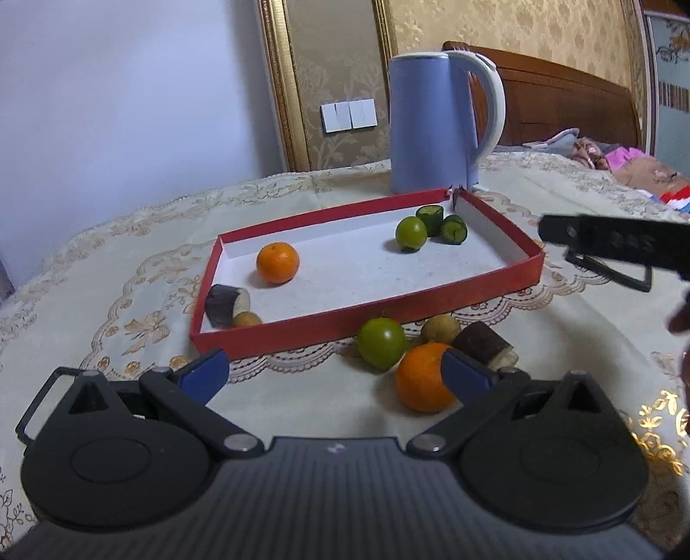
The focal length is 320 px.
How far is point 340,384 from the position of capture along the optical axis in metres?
0.212

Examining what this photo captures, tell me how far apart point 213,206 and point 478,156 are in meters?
0.481

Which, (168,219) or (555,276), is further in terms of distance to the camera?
(168,219)

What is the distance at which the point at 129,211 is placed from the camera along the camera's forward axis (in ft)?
2.953

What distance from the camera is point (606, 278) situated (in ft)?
0.828

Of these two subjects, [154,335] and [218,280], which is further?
[218,280]

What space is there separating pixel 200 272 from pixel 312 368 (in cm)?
21.9

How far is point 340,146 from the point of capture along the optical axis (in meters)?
0.948

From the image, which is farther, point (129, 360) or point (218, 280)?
point (218, 280)

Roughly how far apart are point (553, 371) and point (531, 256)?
128 millimetres

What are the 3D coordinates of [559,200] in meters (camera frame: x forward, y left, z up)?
(0.427, -0.371, 0.118)

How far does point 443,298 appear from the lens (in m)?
0.243

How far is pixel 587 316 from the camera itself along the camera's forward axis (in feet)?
0.711

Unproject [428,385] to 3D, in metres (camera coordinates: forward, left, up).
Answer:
(0.172, -0.054, -0.066)

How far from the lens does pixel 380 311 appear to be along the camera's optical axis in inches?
9.32

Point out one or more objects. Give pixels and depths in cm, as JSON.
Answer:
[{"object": "dark stub", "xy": [482, 346], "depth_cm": 18.2}, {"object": "red tray", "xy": [367, 314], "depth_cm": 23.6}, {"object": "green fruit", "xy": [411, 234], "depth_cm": 33.3}, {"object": "tall blue kettle", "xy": [431, 125], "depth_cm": 41.4}, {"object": "small brown fruit", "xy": [246, 320], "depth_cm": 24.6}, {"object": "embroidered cream cloth", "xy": [108, 301], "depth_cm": 34.9}]

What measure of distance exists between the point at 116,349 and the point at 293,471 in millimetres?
306

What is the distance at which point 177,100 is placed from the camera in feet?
2.638
